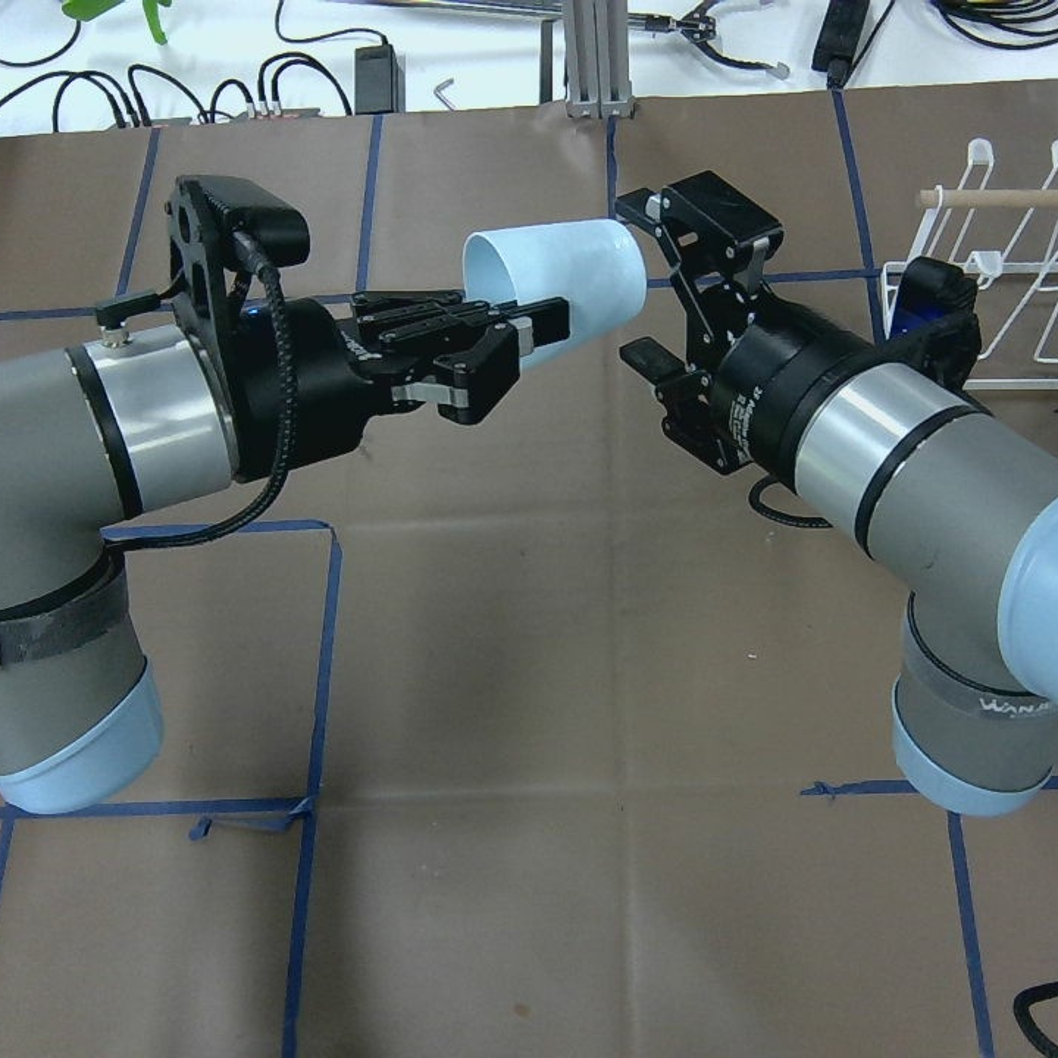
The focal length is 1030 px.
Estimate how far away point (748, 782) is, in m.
0.785
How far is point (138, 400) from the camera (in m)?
0.409
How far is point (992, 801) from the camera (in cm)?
47.6
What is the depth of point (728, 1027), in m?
0.716
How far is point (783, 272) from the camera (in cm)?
97.8
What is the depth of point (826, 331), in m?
0.458
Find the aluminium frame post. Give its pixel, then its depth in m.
(598, 85), 1.032 m
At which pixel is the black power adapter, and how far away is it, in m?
(379, 77), 1.204 m
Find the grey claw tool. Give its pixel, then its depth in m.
(698, 25), 1.221 m
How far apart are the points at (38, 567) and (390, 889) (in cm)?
44.8
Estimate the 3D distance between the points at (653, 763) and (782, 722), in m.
0.106
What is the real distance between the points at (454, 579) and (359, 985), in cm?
31.7
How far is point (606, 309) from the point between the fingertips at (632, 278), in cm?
2.6
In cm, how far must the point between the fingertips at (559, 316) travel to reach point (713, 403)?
11.0
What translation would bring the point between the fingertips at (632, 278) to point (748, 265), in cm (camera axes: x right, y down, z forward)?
5.0, 1.8, -9.8
